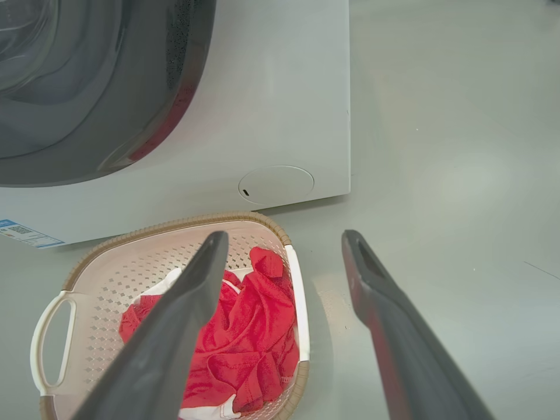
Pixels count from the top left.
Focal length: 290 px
estimated 3D distance, point 532,170 to point 469,166 (cm)	8.9
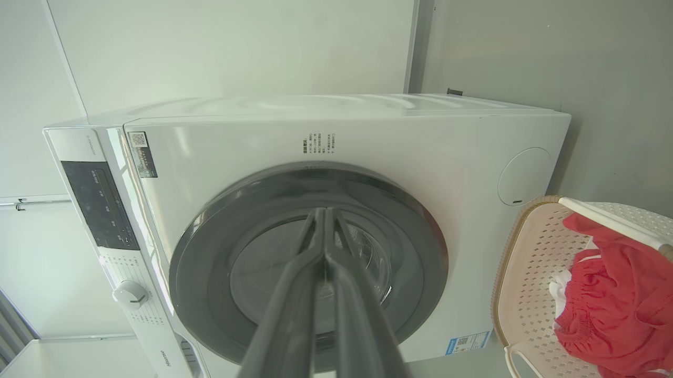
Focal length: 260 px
estimated 3D distance, point 607,170 to point 235,60 (cm)	99.1
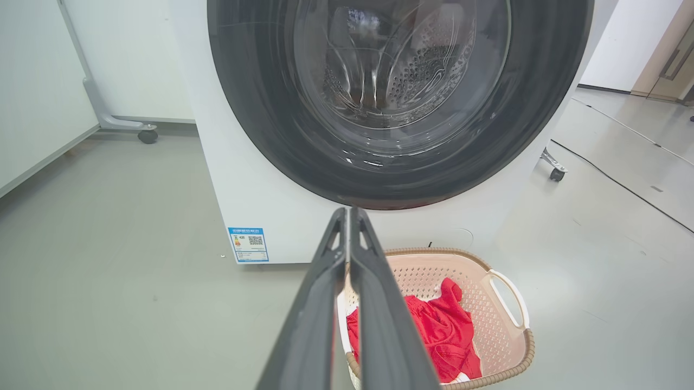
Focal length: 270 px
estimated 3D distance, point 305,248 to point 527,147 (cm)	47.1
